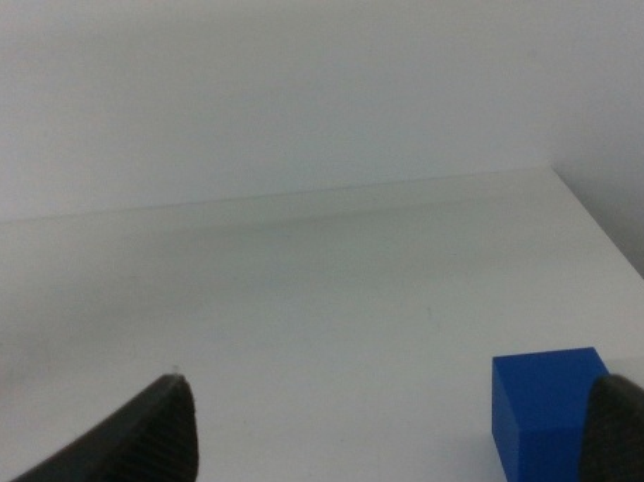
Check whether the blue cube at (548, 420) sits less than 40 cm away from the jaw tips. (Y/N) Y
